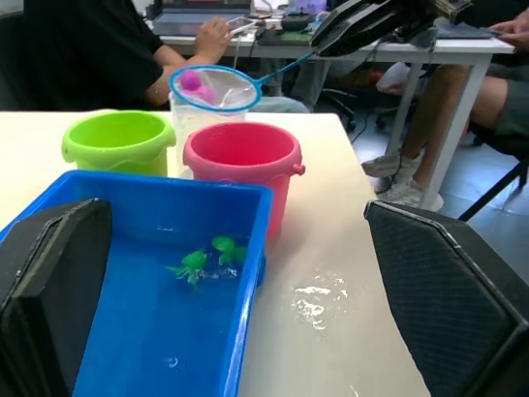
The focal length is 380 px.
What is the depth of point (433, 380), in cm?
7.3
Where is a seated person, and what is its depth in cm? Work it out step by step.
Position in the image: (123, 49)
Endpoints: (31, 55), (222, 55)
Size in the image = 222 − 31 = 191 px
Actual size ≈ 48.2 cm
Depth = focal length × actual size ÷ size in the image = 380 × 48.2 ÷ 191 = 95.9 cm
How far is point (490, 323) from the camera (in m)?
0.060
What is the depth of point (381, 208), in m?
0.092
